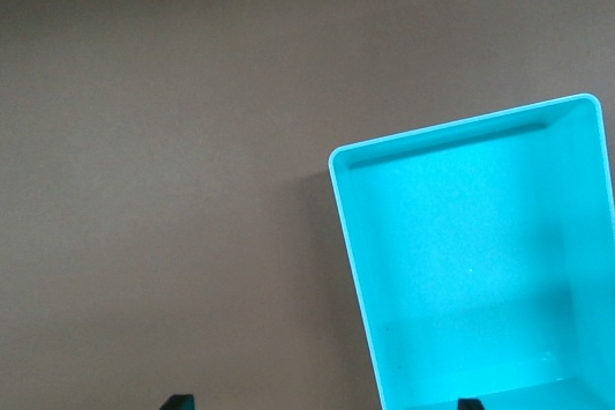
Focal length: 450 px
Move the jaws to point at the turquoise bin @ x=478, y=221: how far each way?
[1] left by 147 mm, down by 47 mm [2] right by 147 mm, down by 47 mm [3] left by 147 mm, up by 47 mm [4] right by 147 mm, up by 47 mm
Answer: 4
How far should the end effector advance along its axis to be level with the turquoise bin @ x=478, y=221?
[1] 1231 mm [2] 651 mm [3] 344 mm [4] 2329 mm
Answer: 3
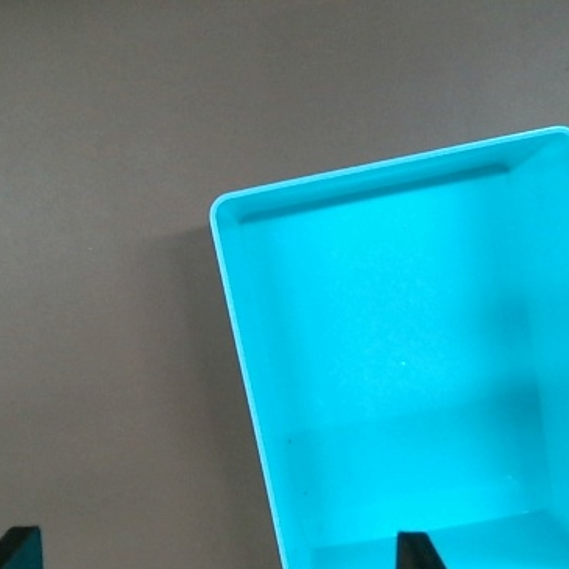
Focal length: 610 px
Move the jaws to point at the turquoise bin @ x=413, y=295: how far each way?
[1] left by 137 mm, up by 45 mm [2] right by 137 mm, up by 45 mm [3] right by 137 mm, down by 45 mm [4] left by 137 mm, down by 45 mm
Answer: 2
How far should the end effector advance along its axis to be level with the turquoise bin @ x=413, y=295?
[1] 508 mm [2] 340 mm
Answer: 2
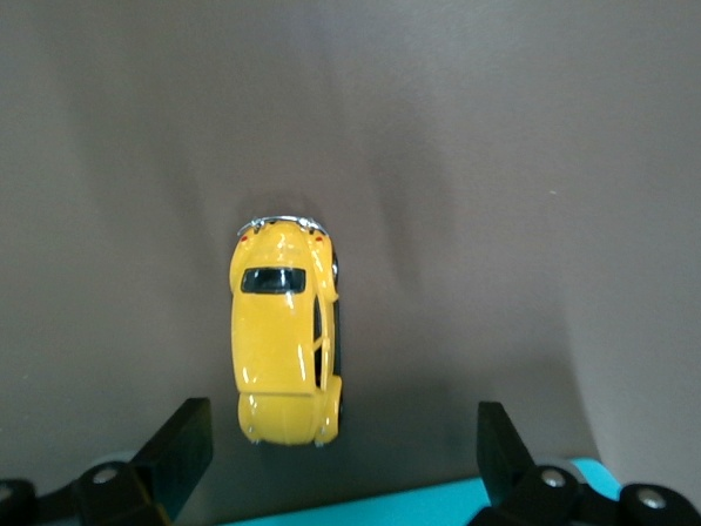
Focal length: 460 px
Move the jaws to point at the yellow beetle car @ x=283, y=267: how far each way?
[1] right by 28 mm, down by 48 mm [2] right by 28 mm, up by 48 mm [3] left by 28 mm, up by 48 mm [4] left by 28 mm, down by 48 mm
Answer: 3
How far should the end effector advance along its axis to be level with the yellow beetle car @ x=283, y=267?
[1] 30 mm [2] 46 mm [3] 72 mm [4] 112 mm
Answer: 1
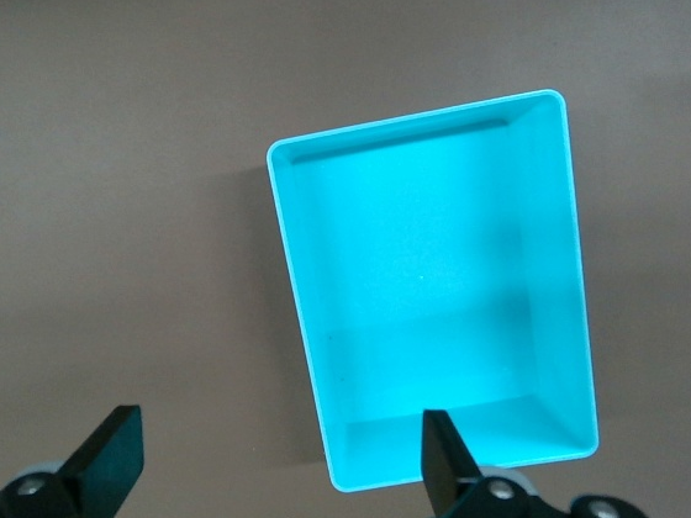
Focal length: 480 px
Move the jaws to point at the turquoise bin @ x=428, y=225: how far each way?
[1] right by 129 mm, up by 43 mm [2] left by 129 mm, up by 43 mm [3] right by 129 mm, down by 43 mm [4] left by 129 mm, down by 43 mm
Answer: 1
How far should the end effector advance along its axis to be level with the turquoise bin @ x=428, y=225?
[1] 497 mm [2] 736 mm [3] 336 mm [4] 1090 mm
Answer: 3
